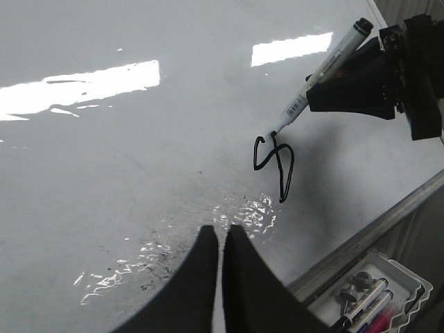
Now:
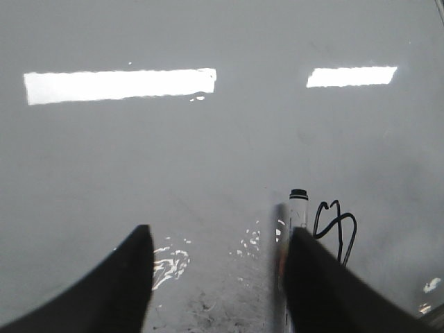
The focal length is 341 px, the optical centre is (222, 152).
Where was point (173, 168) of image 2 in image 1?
[101, 120]
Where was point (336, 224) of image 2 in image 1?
[274, 155]
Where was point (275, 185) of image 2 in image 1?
[209, 126]
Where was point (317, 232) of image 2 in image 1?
[257, 164]
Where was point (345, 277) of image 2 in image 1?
on the gripper
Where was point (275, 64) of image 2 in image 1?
[191, 12]
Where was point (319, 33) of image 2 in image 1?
out of view
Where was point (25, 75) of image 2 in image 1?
out of view
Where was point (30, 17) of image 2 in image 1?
out of view
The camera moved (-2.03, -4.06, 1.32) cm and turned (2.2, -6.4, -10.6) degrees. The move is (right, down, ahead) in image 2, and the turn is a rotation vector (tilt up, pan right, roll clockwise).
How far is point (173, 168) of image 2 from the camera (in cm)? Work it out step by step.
Same point in image 1: (101, 120)
Lens distortion: small
Without the rotation = (101, 120) rotated by (-2.2, 6.4, 10.6) degrees = (149, 116)
Parallax in y = 116 - 168 = -52 px
Pixels from centre = 116 - 152 = -36 px
Depth = (focal length * move down - pixels from centre * move ahead) / parallax = (341 * (-4.06) - (-36) * 1.32) / (-52) = (-1384.46 - (-47.52)) / (-52) = -1336.94 / (-52) = 25.7 cm
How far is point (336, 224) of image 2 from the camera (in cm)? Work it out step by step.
Same point in image 1: (274, 155)
Lens distortion: small
Without the rotation = (274, 155) rotated by (-2.2, 6.4, 10.6) degrees = (311, 182)
Parallax in y = 182 - 224 = -42 px
Pixels from centre = 182 - 152 = 30 px
Depth = (focal length * move down - pixels from centre * move ahead) / parallax = (341 * (-4.06) - 30 * 1.32) / (-42) = (-1384.46 - 39.6) / (-42) = -1424.06 / (-42) = 33.9 cm
